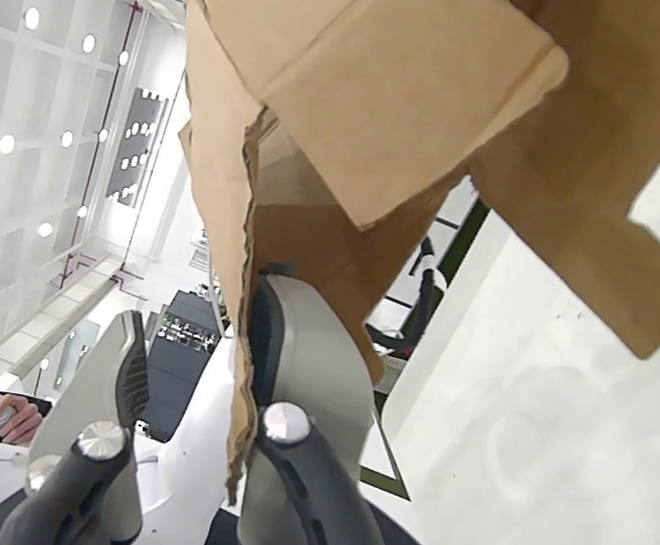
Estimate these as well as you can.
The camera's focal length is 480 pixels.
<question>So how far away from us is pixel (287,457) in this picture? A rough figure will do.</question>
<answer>0.08 m</answer>
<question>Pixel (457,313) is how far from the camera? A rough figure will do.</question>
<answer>0.63 m</answer>
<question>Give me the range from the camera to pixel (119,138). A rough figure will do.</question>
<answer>6.56 m</answer>
